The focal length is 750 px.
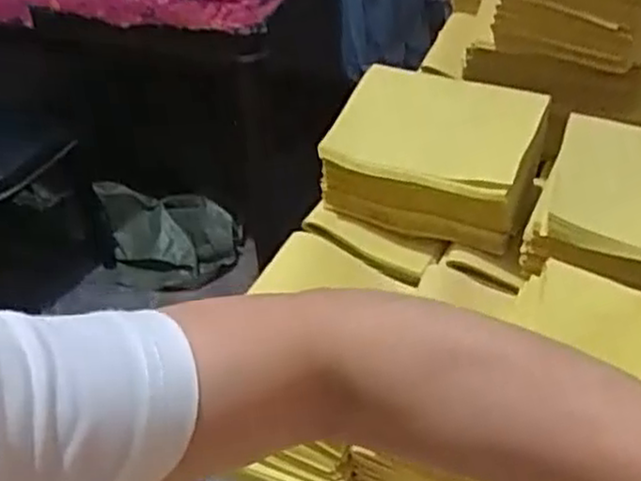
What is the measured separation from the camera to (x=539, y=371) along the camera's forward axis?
26.6 cm

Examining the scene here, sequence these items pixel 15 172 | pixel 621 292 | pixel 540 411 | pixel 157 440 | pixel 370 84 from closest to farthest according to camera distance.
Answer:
pixel 157 440
pixel 540 411
pixel 621 292
pixel 370 84
pixel 15 172

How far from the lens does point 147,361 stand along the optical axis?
9.55 inches

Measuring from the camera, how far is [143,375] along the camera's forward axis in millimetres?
238

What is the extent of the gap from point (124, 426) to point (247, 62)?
1.533 meters

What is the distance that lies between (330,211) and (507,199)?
16.2 cm

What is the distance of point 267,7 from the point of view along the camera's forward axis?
5.091 feet

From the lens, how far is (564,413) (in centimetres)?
25.9

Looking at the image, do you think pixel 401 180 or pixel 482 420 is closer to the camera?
pixel 482 420

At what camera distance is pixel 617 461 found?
0.249 metres

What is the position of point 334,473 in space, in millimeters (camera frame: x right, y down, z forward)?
(10, 167, 528)

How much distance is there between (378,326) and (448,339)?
0.091ft

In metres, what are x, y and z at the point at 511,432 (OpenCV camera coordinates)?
(0.068, 0.068, 0.262)

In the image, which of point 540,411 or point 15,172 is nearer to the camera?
point 540,411

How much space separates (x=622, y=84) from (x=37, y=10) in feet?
4.609

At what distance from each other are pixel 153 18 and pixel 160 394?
147.2 centimetres

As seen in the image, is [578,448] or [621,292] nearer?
[578,448]

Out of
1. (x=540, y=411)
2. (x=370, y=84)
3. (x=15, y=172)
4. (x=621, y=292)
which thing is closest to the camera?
(x=540, y=411)

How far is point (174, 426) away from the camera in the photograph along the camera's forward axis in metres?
0.238

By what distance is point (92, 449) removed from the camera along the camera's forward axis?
0.224m

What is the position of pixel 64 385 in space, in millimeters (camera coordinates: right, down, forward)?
(-77, 44, 226)

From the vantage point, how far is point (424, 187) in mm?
610

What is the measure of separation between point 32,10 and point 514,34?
1.364 meters
